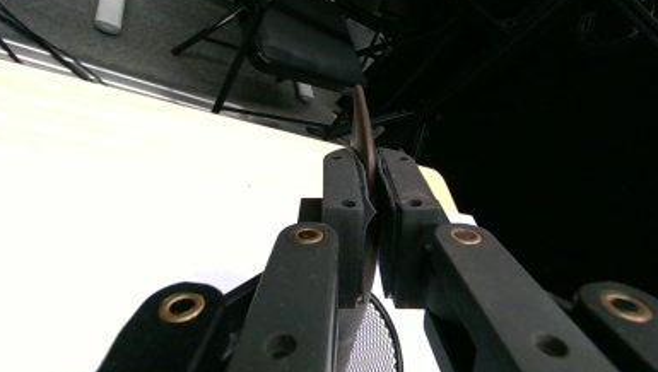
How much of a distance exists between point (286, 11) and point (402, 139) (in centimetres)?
71.7

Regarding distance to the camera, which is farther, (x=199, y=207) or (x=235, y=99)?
(x=235, y=99)

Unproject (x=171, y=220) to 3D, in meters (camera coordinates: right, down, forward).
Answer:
(-0.123, 0.027, 0.296)

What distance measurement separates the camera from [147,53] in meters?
1.24

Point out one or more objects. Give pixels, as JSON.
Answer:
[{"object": "comb", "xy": [363, 133]}]

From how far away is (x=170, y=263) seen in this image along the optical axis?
278 mm

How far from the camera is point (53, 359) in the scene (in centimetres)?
21.4

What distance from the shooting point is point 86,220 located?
259 millimetres

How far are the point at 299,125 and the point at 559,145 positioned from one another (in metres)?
0.91

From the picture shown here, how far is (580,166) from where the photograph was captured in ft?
3.52

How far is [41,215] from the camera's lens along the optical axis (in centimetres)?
24.6

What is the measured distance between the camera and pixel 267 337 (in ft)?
0.17

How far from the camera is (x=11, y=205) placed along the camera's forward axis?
0.24m

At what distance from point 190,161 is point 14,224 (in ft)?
0.48

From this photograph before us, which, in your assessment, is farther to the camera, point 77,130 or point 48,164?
point 77,130

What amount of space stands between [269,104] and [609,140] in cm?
112.2

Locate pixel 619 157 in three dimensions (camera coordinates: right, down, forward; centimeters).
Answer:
(80.8, -7.9, 99.4)

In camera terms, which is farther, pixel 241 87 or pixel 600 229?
pixel 241 87
